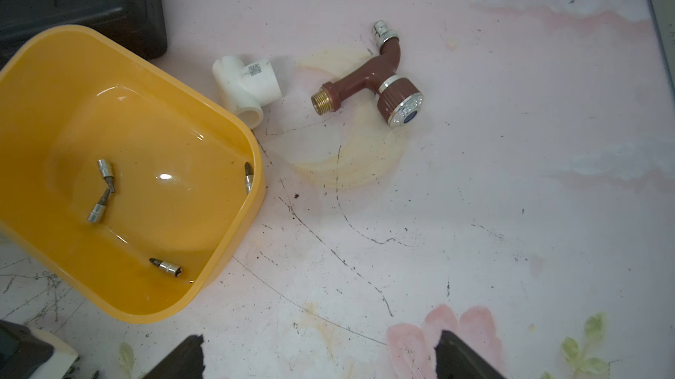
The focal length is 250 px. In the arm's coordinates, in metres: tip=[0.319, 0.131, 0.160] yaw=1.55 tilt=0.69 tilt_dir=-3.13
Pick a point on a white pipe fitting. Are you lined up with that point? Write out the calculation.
White pipe fitting: pixel (250, 89)
Where the gripper would land if it went straight down: (322, 298)
Gap right in the image: about -0.069 m
Gap up in the image: about 0.181 m
Image right, in the arm's axes = (cos(yaw), sin(yaw)) = (cos(1.55), sin(1.55)) = (0.021, 1.000)
Image up, in the arm's axes = (-sin(yaw), cos(yaw)) = (-1.000, 0.021)
Move = gap right * image right + gap up * image up = -0.069 * (0.021, 1.000) + 0.181 * (-1.000, 0.021) = (-0.182, -0.065) m
Target = tip + move = (0.319, 0.131) + (-0.182, -0.065) = (0.137, 0.066) m
Length of the move = sqrt((-0.182)^2 + (-0.065)^2) = 0.193 m
Lined up (within 0.02 m)? 0.193 >= 0.02, so no
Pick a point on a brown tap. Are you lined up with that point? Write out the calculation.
Brown tap: pixel (400, 100)
Where the gripper would land if it went straight down: (322, 298)
Gap right in the image: about 0.071 m
Gap up in the image: about 0.166 m
Image right, in the arm's axes = (cos(yaw), sin(yaw)) = (cos(1.55), sin(1.55)) = (0.021, 1.000)
Image up, in the arm's axes = (-sin(yaw), cos(yaw)) = (-1.000, 0.021)
Move = gap right * image right + gap up * image up = 0.071 * (0.021, 1.000) + 0.166 * (-1.000, 0.021) = (-0.165, 0.074) m
Target = tip + move = (0.319, 0.131) + (-0.165, 0.074) = (0.154, 0.205) m
Length of the move = sqrt((-0.165)^2 + 0.074^2) = 0.181 m
Lined up (within 0.02 m)? 0.181 >= 0.02, so no
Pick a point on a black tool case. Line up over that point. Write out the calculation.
Black tool case: pixel (104, 9)
Where the gripper would land if it went straight down: (322, 298)
Gap right in the image: about -0.196 m
Gap up in the image: about 0.235 m
Image right, in the arm's axes = (cos(yaw), sin(yaw)) = (cos(1.55), sin(1.55)) = (0.021, 1.000)
Image up, in the arm's axes = (-sin(yaw), cos(yaw)) = (-1.000, 0.021)
Move = gap right * image right + gap up * image up = -0.196 * (0.021, 1.000) + 0.235 * (-1.000, 0.021) = (-0.239, -0.191) m
Target = tip + move = (0.319, 0.131) + (-0.239, -0.191) = (0.080, -0.060) m
Length of the move = sqrt((-0.239)^2 + (-0.191)^2) = 0.306 m
Lined up to begin with (within 0.02 m)? 0.306 >= 0.02, so no
